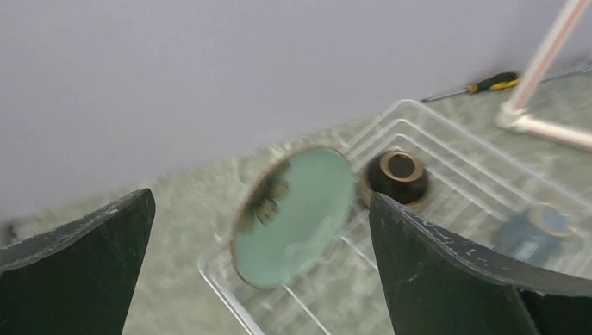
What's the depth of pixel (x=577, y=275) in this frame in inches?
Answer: 21.1
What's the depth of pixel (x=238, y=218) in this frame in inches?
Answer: 16.4
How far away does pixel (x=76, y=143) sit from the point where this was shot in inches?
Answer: 21.1
